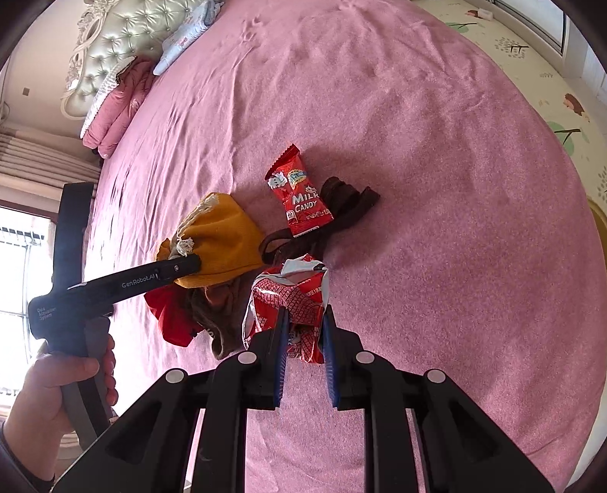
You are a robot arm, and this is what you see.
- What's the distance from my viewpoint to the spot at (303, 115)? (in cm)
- It's about 24.9 centimeters away.
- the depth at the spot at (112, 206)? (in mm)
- The spot at (112, 206) sits about 738 millimeters away.
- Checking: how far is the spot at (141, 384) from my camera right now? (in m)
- I'd say 0.391 meters.
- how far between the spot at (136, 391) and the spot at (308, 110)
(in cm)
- About 71.6 centimeters.
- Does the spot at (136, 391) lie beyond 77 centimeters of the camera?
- No.
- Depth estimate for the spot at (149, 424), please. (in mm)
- Estimated at 42 millimeters.
